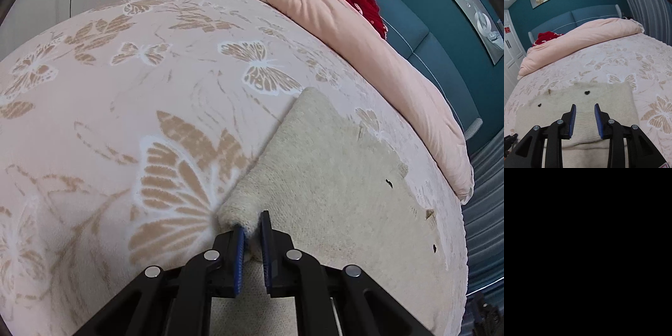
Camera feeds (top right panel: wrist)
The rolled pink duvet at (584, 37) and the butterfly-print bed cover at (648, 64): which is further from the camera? The rolled pink duvet
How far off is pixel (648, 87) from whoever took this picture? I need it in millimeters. 239 millimeters
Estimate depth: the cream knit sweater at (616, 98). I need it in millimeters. 251 millimeters
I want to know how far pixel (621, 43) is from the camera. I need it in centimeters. 63.0 centimeters
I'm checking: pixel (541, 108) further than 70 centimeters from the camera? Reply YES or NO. NO
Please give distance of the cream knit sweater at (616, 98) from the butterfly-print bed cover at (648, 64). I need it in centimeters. 28.4 centimeters
